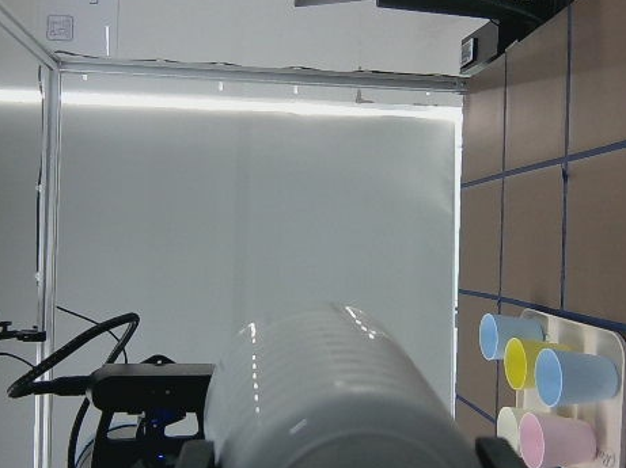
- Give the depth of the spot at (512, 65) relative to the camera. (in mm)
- Approximately 1197 mm.
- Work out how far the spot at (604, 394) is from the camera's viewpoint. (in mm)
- The spot at (604, 394) sits about 823 mm away.
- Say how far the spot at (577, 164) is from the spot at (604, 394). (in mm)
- Roughly 335 mm.
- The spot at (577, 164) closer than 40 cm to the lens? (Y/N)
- N
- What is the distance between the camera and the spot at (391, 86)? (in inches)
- It's roughly 57.0 in from the lens.
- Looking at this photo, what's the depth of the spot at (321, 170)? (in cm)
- About 256.3 cm.
